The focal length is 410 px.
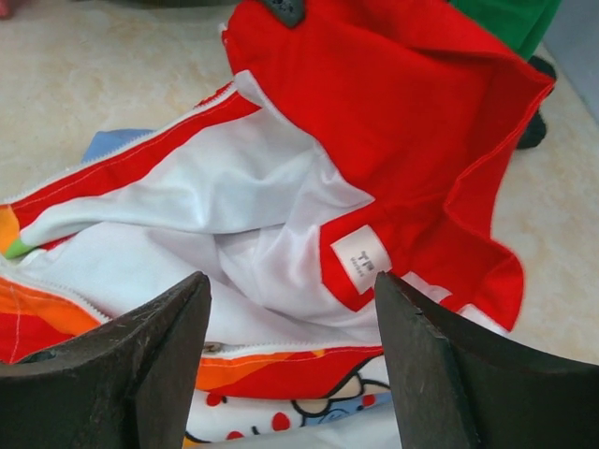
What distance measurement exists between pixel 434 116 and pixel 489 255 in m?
0.084

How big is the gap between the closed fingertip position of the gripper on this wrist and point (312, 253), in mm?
151

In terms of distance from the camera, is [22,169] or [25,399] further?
[22,169]

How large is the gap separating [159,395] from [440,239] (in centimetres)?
21.0

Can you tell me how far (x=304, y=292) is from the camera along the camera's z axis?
0.934 ft

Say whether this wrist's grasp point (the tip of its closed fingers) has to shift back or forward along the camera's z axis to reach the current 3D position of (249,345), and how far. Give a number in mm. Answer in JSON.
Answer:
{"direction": "forward", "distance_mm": 108}

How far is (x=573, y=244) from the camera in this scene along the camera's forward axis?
37.8 cm

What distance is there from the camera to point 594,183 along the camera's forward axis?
41.5 centimetres

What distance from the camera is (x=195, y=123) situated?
1.112 feet

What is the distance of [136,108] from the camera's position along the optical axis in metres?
0.380

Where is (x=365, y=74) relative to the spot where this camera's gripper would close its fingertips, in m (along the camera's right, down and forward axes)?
(0.037, -0.103, 0.069)

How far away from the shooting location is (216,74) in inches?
16.15

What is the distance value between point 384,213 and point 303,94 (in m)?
0.095

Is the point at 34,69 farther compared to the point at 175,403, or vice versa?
the point at 34,69

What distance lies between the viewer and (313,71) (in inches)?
9.07

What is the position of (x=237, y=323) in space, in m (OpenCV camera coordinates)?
(-0.040, 0.063, 0.259)

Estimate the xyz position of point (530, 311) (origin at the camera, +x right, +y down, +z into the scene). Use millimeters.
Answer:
(199, 75, 342)

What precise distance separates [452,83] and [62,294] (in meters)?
0.265

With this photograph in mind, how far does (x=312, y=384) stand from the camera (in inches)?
9.20

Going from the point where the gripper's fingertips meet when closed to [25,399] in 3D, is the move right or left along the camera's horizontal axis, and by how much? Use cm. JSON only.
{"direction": "left", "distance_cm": 3.2}

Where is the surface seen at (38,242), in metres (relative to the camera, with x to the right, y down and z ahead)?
(-0.192, 0.013, 0.298)

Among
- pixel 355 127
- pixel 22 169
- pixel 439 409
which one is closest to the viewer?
pixel 439 409

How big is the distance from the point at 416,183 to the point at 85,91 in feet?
1.046

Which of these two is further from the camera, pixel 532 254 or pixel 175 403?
pixel 532 254

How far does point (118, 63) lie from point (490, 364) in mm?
435

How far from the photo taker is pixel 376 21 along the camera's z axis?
209 mm

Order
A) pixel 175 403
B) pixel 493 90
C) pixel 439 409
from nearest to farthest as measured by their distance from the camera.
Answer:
pixel 439 409 → pixel 175 403 → pixel 493 90
